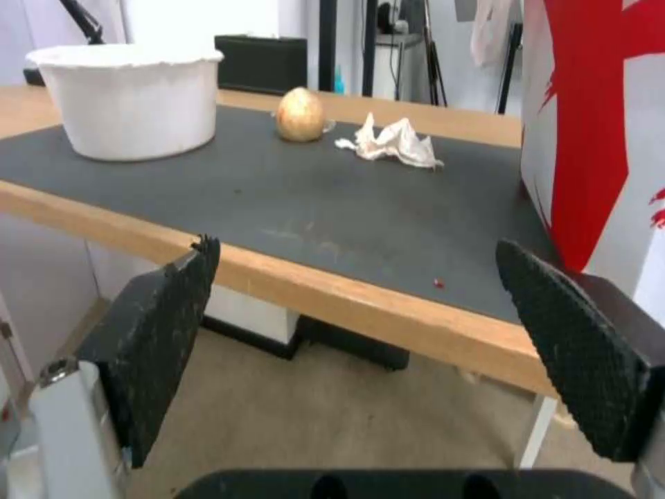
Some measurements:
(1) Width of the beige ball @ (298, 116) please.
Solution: ~7.4 cm.
